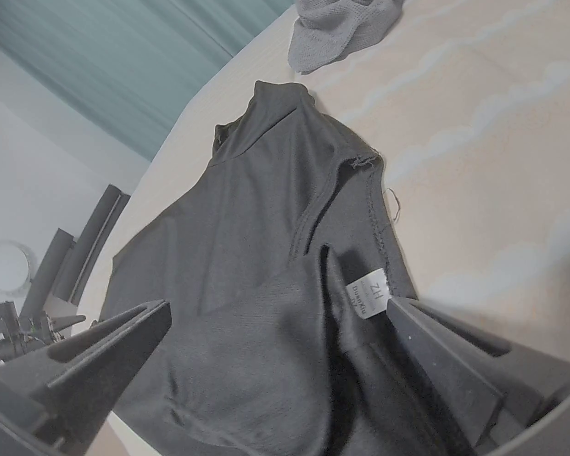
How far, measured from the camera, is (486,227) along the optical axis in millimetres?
88

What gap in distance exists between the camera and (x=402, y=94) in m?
0.150

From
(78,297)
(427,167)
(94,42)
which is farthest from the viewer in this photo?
(78,297)

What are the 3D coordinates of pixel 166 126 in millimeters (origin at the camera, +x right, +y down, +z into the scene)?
(-1157, -954, 2007)

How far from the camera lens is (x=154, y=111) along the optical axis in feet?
6.072

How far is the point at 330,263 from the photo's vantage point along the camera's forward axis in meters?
0.115

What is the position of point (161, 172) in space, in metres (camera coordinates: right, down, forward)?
(-0.369, -0.155, 0.638)

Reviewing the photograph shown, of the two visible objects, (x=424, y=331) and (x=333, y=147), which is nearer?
(x=424, y=331)

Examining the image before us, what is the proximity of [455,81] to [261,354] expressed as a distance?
8.06 inches

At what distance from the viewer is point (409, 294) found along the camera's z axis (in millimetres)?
102

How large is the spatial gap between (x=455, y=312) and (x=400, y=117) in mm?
127

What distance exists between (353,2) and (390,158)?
19.3cm

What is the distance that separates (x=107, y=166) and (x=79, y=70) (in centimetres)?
102.8

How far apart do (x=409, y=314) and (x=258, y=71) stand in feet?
1.753

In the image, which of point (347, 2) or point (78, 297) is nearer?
point (347, 2)

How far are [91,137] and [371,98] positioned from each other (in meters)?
2.764

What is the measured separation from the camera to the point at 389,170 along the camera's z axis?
0.450 ft

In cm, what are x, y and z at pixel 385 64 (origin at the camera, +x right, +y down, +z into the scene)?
(9.6, -14.6, 17.7)

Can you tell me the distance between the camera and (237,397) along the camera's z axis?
119mm

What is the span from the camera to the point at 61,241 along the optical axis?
5.355 ft

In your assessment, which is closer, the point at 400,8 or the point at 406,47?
the point at 406,47

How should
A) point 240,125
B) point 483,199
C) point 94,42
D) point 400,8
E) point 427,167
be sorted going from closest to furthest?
point 483,199, point 427,167, point 400,8, point 240,125, point 94,42

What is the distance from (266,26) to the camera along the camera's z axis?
1.156m
